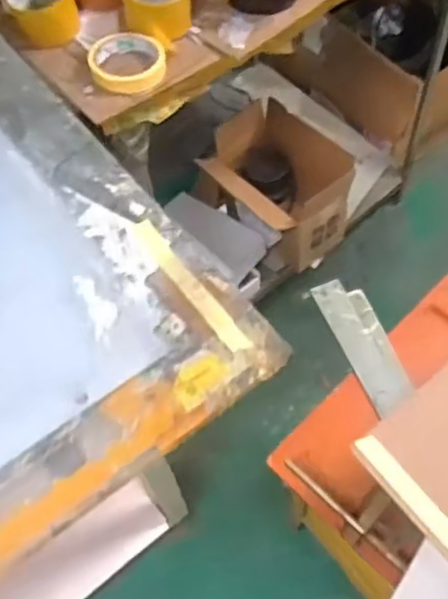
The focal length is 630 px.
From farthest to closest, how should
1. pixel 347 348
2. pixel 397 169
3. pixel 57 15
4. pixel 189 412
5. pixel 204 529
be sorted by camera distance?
pixel 397 169
pixel 204 529
pixel 347 348
pixel 57 15
pixel 189 412

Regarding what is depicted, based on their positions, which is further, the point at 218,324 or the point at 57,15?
the point at 57,15

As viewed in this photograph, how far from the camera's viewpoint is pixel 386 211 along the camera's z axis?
176.7 centimetres

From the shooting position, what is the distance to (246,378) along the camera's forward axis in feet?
1.88

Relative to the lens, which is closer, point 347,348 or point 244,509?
point 347,348

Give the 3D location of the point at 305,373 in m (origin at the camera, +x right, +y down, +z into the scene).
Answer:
(0.193, 0.172, 1.450)

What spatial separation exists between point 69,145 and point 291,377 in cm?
85.3

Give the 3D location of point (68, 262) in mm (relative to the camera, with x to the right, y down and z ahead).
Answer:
(-157, -37, 652)

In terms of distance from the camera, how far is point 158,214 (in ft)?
2.21

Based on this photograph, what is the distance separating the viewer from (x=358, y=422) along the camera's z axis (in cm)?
89.7

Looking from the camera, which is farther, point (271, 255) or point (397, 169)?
point (397, 169)

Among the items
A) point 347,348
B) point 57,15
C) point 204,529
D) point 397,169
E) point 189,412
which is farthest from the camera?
point 397,169

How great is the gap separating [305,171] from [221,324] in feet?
2.99

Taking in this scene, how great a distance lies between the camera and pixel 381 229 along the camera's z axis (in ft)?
5.81

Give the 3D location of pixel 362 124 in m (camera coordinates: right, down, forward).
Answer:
(0.408, -0.516, 1.829)

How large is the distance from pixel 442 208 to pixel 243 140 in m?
0.68

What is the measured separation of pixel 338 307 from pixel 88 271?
0.47 metres

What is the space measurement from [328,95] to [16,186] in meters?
1.34

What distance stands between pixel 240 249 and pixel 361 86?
2.187 feet

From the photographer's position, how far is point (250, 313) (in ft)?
2.00

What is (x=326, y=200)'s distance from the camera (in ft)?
4.47

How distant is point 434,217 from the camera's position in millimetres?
1772

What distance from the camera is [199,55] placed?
2.831ft
